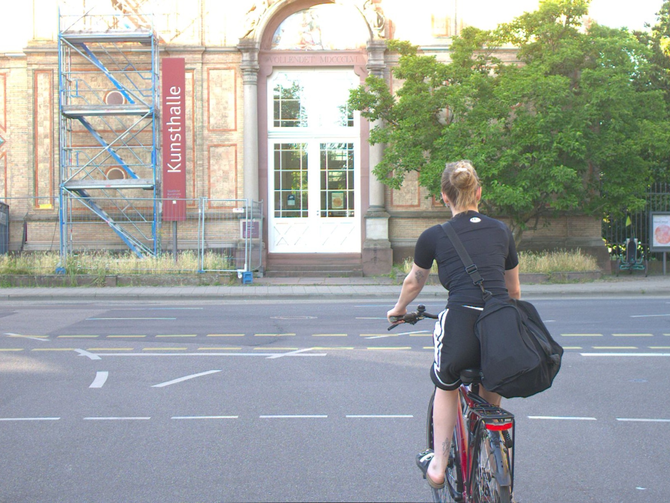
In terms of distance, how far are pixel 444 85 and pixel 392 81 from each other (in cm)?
185

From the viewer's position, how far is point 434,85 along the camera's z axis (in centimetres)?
3674

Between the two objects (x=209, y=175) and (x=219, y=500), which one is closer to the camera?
(x=219, y=500)

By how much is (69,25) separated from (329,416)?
1220 inches

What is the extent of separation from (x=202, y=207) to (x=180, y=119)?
155 inches

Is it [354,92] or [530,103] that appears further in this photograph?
[354,92]

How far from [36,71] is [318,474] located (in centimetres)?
3446

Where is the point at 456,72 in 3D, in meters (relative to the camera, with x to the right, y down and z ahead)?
(3.19, -4.66, 37.62)

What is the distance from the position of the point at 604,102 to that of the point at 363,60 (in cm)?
782

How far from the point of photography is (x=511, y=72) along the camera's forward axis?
1569 inches

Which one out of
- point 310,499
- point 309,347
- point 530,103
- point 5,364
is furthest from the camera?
point 530,103

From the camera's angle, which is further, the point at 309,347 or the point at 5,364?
the point at 309,347

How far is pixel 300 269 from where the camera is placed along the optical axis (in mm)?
40268

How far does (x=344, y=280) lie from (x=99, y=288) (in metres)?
6.46

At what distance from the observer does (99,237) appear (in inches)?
1609

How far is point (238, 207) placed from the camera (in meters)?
40.9

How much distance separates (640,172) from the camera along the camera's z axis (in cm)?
3758

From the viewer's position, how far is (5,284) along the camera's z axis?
119 ft

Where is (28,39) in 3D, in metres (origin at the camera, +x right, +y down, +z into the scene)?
(-8.90, -6.12, 41.65)

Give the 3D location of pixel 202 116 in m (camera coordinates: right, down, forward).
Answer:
(-3.76, -3.81, 40.75)

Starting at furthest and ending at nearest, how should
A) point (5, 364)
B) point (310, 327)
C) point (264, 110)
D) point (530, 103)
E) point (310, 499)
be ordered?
point (264, 110), point (530, 103), point (310, 327), point (5, 364), point (310, 499)

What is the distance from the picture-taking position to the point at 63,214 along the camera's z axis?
4078cm

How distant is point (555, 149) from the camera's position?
118 ft
